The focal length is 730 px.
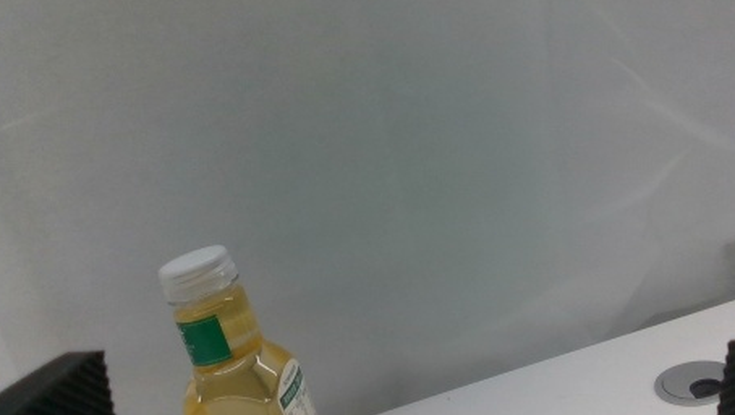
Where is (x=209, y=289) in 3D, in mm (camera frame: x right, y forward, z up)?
(-86, 399, -44)

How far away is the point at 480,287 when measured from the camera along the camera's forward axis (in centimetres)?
63.0

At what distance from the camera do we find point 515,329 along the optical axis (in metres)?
0.642

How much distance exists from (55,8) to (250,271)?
0.814 feet

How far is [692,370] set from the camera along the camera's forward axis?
21.10 inches

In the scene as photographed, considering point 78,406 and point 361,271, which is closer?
point 78,406

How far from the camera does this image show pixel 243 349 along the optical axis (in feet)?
1.351

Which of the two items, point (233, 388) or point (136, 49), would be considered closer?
point (233, 388)

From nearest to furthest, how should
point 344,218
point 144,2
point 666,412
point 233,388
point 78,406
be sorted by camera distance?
1. point 78,406
2. point 233,388
3. point 666,412
4. point 144,2
5. point 344,218

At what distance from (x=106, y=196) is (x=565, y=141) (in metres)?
0.379

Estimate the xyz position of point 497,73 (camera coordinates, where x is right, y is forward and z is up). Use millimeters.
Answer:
(107, 596, 109)

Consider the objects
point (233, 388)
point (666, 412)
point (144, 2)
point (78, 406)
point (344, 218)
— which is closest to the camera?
point (78, 406)

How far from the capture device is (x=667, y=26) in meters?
0.613

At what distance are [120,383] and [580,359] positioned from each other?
0.383 m

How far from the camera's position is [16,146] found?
0.570m

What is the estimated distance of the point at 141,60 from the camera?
56.7cm

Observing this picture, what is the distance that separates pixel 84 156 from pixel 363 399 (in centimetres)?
30.6

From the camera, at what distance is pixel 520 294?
0.636 m

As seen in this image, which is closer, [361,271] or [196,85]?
[196,85]

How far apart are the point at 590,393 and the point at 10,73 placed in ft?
1.640

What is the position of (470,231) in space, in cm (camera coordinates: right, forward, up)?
(8.7, 61.9, -2.0)

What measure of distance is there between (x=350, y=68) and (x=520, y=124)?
0.149 m

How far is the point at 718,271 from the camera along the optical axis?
66.4cm
